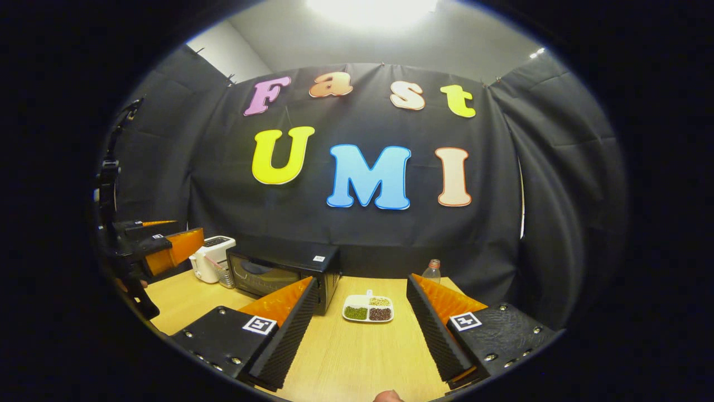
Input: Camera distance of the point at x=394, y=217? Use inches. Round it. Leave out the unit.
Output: 27
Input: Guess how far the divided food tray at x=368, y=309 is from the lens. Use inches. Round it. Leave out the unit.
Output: 18
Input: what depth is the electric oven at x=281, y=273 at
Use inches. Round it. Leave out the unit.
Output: 16
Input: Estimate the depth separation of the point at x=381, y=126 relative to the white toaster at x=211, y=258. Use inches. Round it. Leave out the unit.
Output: 11
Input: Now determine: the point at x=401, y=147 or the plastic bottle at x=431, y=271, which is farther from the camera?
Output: point at x=401, y=147
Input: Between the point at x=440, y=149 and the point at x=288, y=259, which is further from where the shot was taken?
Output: point at x=440, y=149
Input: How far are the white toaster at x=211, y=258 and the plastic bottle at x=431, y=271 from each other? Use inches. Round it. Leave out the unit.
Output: 27
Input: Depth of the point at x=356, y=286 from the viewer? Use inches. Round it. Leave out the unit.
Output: 25
